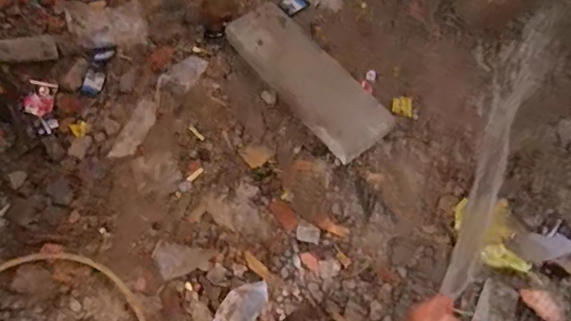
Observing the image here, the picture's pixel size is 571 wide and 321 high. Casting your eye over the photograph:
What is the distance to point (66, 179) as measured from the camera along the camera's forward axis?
4.633ft

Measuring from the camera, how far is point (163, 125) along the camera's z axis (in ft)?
5.00

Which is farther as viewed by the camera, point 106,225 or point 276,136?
point 276,136

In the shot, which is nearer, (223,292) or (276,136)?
(223,292)

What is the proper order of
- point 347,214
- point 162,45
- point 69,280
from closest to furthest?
point 69,280
point 347,214
point 162,45

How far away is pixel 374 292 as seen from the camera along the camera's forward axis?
133.8 cm

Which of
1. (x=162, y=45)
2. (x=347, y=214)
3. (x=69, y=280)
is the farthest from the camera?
(x=162, y=45)

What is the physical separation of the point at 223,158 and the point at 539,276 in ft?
2.94

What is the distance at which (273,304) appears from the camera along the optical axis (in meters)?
1.33

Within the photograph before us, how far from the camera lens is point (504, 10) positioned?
1.72 metres

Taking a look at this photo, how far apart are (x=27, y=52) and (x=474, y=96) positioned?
1420mm

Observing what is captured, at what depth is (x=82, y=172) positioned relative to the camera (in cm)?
142.9

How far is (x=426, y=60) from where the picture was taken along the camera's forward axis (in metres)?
1.72

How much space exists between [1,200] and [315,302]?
3.029ft

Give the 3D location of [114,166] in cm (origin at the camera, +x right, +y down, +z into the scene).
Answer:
(-51.5, 1.9, 145.4)

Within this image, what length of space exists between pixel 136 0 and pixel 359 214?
1.07 m

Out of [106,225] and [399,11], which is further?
[399,11]

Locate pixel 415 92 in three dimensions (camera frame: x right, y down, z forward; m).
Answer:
(0.410, -0.221, 1.652)

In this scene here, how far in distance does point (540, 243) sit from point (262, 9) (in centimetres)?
106.5

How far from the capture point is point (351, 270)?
1367 millimetres

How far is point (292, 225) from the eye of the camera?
4.618ft

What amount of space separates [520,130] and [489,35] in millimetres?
355

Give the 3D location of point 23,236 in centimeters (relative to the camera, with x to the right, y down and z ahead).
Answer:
(-72.7, 21.4, 132.0)
